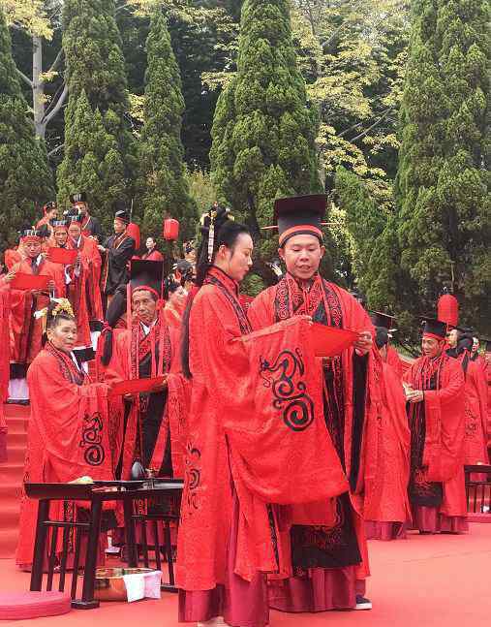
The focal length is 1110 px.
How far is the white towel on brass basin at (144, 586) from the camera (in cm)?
652.7
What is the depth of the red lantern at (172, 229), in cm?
1599.2
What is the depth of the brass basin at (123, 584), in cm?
651.6
